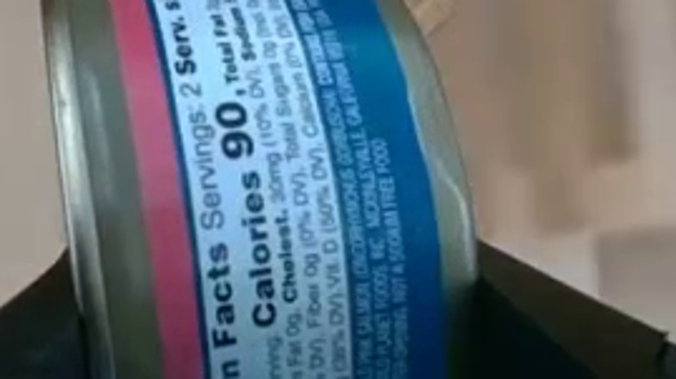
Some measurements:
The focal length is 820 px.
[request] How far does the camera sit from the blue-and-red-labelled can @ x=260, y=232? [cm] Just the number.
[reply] 8.5
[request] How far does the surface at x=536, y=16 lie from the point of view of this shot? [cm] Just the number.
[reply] 21.1
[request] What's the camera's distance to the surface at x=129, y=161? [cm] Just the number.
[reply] 8.3
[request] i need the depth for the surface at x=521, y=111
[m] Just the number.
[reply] 0.210
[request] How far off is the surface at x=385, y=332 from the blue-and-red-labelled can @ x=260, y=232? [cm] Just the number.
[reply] 1.8
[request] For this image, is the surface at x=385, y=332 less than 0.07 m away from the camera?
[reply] No.
